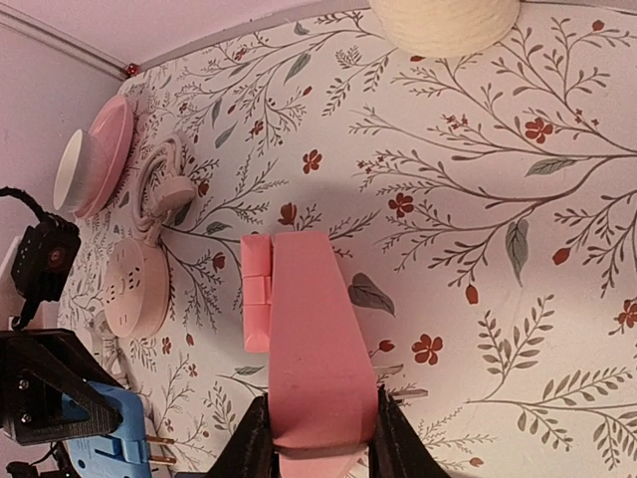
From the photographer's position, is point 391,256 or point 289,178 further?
point 289,178

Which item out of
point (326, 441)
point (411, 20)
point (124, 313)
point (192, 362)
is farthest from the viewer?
point (124, 313)

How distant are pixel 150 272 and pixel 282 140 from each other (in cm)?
16.4

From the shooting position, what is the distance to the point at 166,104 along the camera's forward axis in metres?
0.37

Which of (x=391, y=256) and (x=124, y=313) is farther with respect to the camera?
(x=124, y=313)

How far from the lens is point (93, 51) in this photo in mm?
473

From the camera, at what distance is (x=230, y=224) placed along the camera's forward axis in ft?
0.86

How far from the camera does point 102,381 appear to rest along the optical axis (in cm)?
16.5

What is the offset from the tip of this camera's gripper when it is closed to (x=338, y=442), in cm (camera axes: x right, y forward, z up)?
(0.4, -1.3, -0.3)

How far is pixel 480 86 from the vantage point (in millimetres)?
173

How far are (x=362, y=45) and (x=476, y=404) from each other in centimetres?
24.6

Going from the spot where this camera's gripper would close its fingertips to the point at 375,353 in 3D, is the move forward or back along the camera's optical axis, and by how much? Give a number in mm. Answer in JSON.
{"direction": "forward", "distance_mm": 87}

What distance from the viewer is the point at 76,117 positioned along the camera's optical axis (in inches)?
20.01

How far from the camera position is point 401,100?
20.0 cm

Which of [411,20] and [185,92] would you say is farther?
[185,92]

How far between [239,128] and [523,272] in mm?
244

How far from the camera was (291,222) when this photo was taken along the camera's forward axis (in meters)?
0.23

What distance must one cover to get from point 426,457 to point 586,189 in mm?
151

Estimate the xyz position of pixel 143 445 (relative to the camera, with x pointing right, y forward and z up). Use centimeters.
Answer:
(-9.6, 14.4, -11.4)

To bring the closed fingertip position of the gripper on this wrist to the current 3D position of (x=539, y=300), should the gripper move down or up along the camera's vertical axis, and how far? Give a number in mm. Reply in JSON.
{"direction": "up", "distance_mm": 22}

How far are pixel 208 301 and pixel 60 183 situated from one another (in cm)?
34.8

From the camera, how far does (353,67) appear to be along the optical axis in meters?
0.23

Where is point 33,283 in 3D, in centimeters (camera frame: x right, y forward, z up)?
(-17.5, 15.4, -2.8)

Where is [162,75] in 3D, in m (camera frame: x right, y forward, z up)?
(-0.222, 0.407, 0.228)

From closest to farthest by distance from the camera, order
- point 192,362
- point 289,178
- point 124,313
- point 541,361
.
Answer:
point 541,361
point 289,178
point 192,362
point 124,313

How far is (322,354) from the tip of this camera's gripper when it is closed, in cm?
1.8

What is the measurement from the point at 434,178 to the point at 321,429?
0.14 meters
